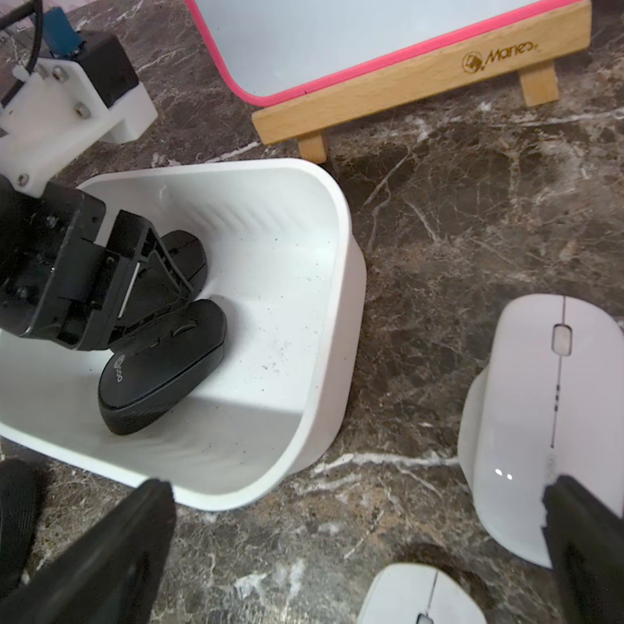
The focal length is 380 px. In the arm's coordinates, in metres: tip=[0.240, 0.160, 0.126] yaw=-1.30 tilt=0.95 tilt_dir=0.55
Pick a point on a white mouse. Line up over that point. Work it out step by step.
White mouse: pixel (554, 401)
Spot straight below the gripper: (437, 487)
Error right in the image ~ 0.058 m
Error up in the image ~ 0.032 m
Image right, in the arm's axes = (cos(yaw), sin(yaw)) = (cos(-1.30), sin(-1.30)) = (0.267, -0.964)
Image up, in the arm's axes = (-sin(yaw), cos(yaw)) = (0.964, 0.267)
Move = error right * image right + error up * image up = 0.058 * (0.267, -0.964) + 0.032 * (0.964, 0.267) = (0.046, -0.047) m
Target = tip + move = (0.240, 0.160) + (0.046, -0.047) = (0.286, 0.113) m
Length of the move = sqrt(0.046**2 + (-0.047)**2) = 0.066 m
Already lined up (within 0.02 m)? 0.066 >= 0.02, so no
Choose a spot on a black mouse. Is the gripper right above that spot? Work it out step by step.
Black mouse: pixel (162, 371)
Spot straight below the gripper: (437, 487)
Error right in the image ~ -0.159 m
Error up in the image ~ 0.059 m
Image right, in the arm's axes = (cos(yaw), sin(yaw)) = (cos(-1.30), sin(-1.30)) = (0.267, -0.964)
Image up, in the arm's axes = (-sin(yaw), cos(yaw)) = (0.964, 0.267)
Move = error right * image right + error up * image up = -0.159 * (0.267, -0.964) + 0.059 * (0.964, 0.267) = (0.014, 0.169) m
Target = tip + move = (0.240, 0.160) + (0.014, 0.169) = (0.254, 0.329) m
Length of the move = sqrt(0.014**2 + 0.169**2) = 0.170 m
Lined up (within 0.02 m)? 0.170 >= 0.02, so no
